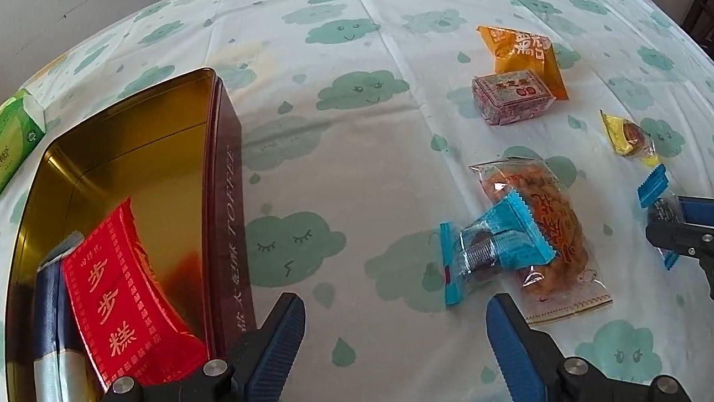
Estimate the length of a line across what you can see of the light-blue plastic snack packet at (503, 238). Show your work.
Physical size ≈ 5.1 cm
Edges: (443, 265), (536, 224)
Size in the image = sqrt((536 - 443)^2 + (265 - 224)^2) = 102 px
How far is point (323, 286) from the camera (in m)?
0.169
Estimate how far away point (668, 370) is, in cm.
13.8
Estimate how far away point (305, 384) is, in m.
0.144
